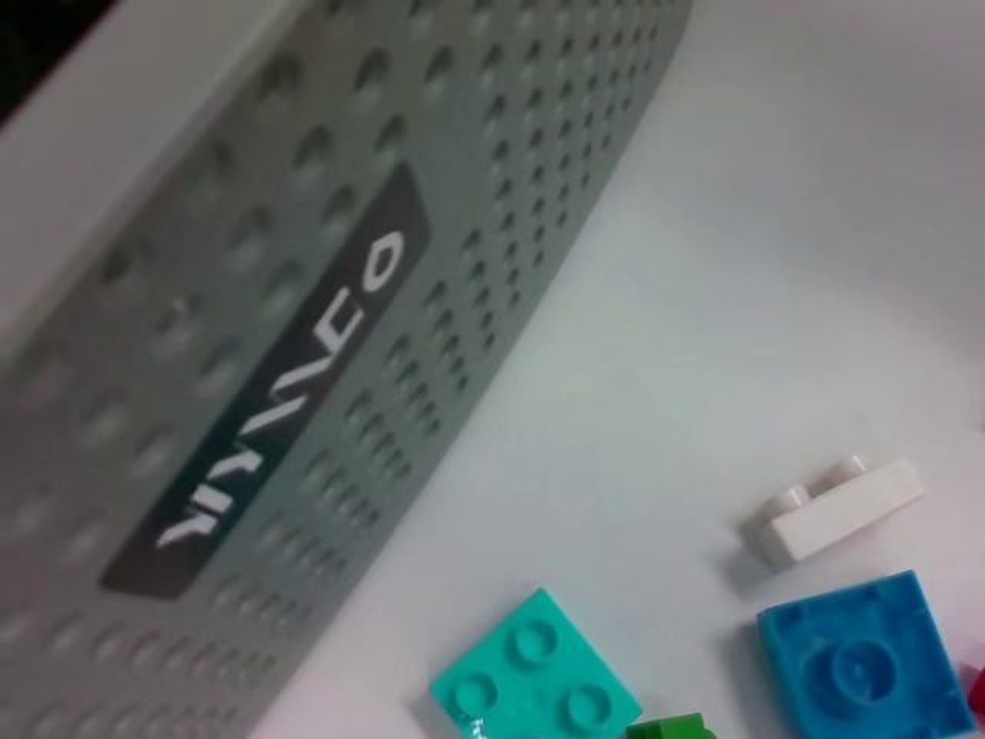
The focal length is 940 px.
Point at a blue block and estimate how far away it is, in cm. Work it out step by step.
Position in the image: (856, 653)
Edge pixels: (783, 699), (943, 645)
Size in the image = sqrt((943 - 783)**2 + (699 - 645)**2) = 169 px
Actual size ~ 3.3 cm
Depth = focal length * actual size / size in the image = 940 * 3.3 / 169 = 18.4 cm
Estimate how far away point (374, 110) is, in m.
0.10
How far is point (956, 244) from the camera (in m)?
0.23
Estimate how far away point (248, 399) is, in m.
0.10
